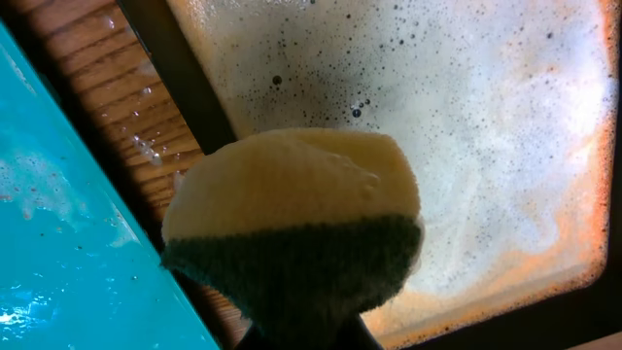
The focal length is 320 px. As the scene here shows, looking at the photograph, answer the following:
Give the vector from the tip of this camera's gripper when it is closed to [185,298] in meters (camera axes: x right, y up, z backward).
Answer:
(-0.068, -0.034, -0.078)

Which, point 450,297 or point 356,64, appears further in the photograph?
point 450,297

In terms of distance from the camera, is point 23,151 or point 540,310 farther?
point 540,310

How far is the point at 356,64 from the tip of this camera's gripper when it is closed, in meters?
0.095

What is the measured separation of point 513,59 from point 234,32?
12.4cm

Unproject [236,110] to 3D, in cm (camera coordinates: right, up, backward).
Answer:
(-3.2, 2.8, -13.9)

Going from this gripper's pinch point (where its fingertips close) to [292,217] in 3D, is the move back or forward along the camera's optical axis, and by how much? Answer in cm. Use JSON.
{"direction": "back", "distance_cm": 2.4}

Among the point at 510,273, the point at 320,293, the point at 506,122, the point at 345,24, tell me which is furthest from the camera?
the point at 510,273

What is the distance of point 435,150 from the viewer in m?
0.157

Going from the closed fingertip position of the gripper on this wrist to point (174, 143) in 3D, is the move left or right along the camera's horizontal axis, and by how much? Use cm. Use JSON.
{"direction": "left", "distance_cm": 6.5}

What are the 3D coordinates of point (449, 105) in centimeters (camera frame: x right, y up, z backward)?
(6.7, 3.2, -14.8)

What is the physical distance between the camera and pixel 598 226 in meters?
0.186

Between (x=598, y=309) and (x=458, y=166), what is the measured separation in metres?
0.135

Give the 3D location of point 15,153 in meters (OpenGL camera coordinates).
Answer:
(-0.137, 0.010, -0.146)

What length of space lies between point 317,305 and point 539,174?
16.3 cm

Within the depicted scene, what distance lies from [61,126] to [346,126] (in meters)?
0.131

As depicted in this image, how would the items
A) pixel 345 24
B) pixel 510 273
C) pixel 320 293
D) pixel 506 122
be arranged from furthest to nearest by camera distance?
pixel 510 273 → pixel 506 122 → pixel 345 24 → pixel 320 293

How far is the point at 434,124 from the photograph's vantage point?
151 mm

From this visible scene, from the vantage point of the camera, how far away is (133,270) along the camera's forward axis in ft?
0.586

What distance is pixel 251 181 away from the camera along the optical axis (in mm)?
75

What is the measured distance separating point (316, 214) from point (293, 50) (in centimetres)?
8.7

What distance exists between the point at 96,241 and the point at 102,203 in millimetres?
25

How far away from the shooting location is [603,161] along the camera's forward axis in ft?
0.547

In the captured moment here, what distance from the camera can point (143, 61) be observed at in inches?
5.42

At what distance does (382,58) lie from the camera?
13.7 centimetres

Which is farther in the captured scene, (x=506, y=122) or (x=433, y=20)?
(x=506, y=122)

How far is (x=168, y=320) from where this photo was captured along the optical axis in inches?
7.72
